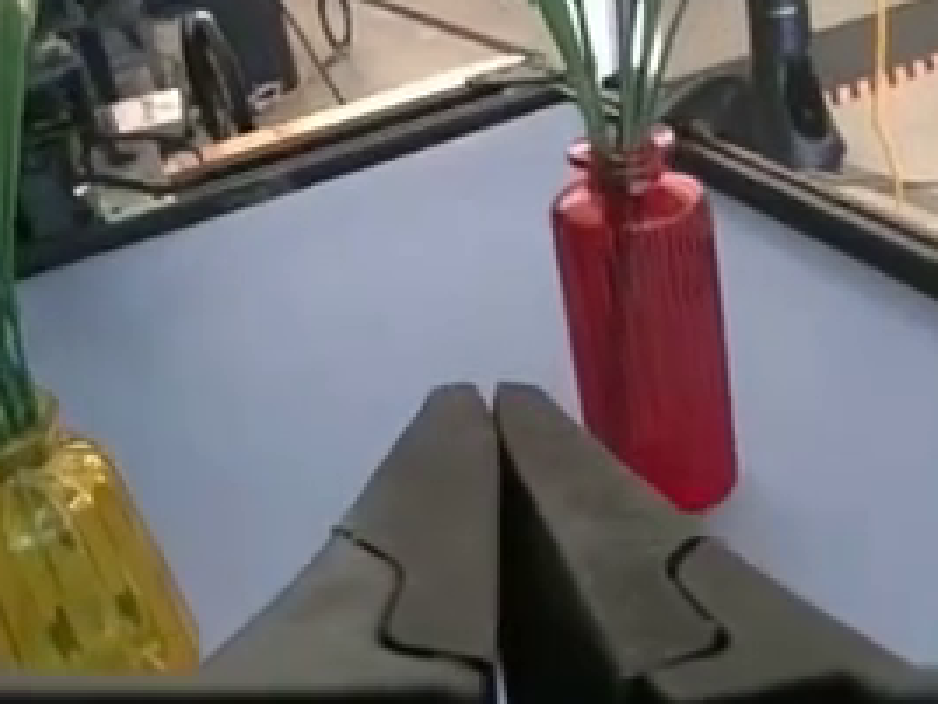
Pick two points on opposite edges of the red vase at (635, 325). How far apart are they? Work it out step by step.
Real span ≈ 4.9 cm
Opposite edges: (572, 332), (722, 316)
Span in the image = √((722 - 572)² + (332 - 316)²) = 151 px
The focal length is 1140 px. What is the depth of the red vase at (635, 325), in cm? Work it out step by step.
Distance from the camera = focal length · real span / span in the image = 1140 · 4.9 / 151 = 37.0 cm
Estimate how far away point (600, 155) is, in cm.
36.6
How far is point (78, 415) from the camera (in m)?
0.555
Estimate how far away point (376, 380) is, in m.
0.529
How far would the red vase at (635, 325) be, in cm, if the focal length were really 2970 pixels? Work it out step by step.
Distance from the camera = focal length · real span / span in the image = 2970 · 4.9 / 151 = 96.4 cm
